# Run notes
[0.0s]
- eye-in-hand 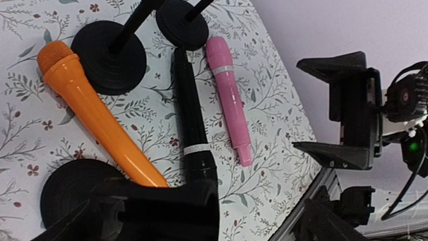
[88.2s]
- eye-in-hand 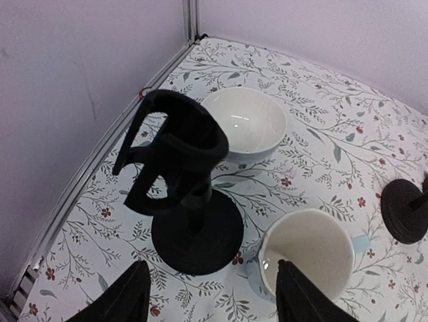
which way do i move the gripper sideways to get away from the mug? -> left
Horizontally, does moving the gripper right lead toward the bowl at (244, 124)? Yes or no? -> yes
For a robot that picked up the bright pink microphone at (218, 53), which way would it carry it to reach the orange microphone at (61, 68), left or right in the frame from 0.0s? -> left
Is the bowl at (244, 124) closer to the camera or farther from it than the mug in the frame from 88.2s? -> farther
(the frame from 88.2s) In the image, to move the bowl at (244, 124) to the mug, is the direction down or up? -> down
